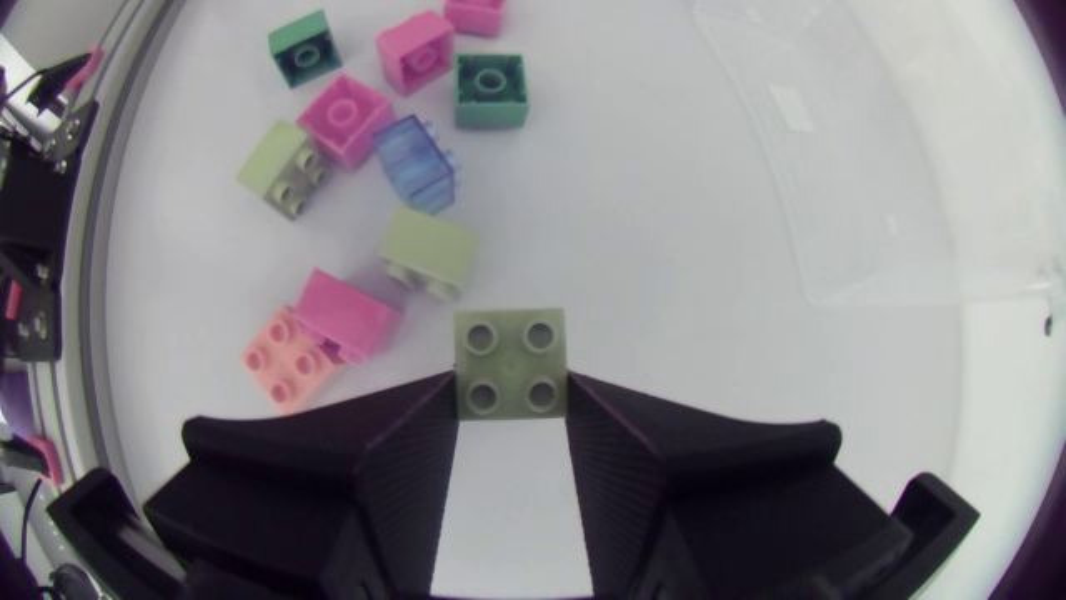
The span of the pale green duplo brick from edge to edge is 30 millimeters.
